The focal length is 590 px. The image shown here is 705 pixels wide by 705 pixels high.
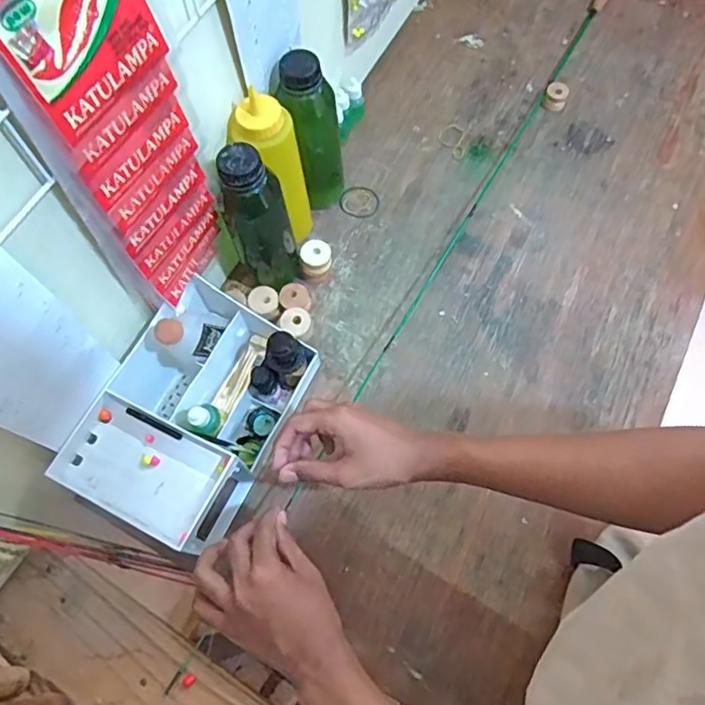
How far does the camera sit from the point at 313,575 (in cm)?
47.4

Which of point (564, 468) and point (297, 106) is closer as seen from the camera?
point (564, 468)

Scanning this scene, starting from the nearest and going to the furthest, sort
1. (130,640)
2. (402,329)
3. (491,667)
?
(130,640), (491,667), (402,329)

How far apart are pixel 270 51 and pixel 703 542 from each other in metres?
0.54

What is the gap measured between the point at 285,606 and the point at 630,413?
403mm

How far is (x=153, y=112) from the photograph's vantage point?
423mm

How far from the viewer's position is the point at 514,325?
2.163ft

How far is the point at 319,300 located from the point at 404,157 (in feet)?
0.74

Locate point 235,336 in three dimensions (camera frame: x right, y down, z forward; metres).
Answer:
(-0.128, -0.017, 0.642)

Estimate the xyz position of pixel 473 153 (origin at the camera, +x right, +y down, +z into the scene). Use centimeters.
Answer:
(15.6, -25.5, 75.5)

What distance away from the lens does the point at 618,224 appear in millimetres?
703

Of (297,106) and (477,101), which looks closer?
(297,106)

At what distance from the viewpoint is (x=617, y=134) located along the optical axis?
0.75 metres

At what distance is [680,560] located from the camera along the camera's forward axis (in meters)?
0.32

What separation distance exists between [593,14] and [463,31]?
0.18m

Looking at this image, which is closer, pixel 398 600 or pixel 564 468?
pixel 564 468

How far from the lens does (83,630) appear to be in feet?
1.56

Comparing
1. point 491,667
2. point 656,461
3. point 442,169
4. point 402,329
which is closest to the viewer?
point 656,461

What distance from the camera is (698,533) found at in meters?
0.32

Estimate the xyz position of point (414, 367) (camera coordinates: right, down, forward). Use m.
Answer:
(0.068, 0.016, 0.641)

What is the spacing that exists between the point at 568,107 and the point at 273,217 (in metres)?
0.44

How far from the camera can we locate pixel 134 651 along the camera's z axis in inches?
18.47

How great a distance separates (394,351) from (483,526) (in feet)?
0.67
